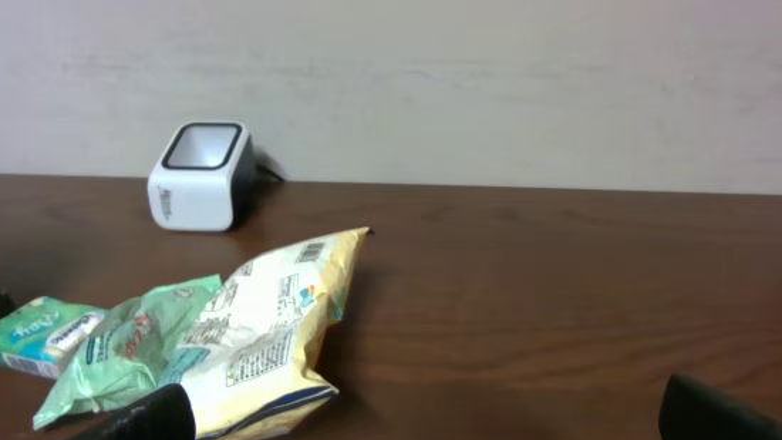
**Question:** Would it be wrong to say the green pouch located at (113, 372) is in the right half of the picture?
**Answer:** yes

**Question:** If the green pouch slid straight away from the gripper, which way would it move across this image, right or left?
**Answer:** left

